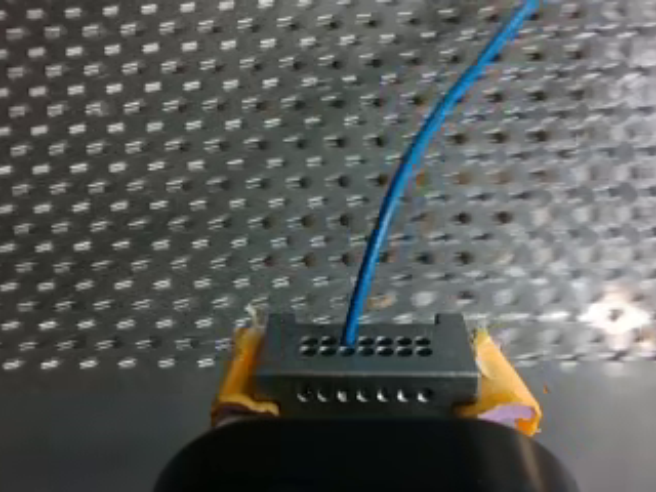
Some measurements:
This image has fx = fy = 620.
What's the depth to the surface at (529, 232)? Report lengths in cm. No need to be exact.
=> approx. 30 cm
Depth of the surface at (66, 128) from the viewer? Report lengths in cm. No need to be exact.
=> approx. 32 cm
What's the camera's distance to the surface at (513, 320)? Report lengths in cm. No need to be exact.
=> approx. 30 cm
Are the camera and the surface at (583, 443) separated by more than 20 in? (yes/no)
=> no
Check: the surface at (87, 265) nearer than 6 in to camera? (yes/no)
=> no
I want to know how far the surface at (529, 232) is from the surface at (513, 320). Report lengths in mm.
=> approx. 44 mm
